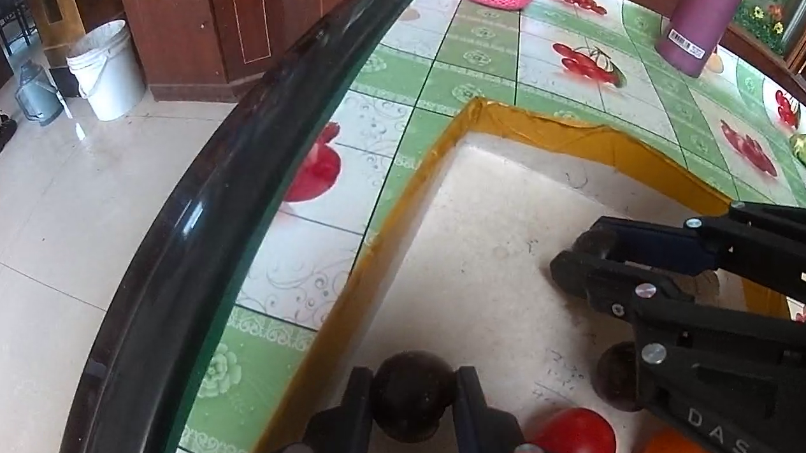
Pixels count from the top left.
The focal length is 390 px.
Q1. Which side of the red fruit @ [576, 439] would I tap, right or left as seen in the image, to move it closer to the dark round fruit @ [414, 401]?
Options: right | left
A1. right

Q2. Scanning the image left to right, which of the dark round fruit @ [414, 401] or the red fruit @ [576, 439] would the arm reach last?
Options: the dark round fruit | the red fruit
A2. the red fruit

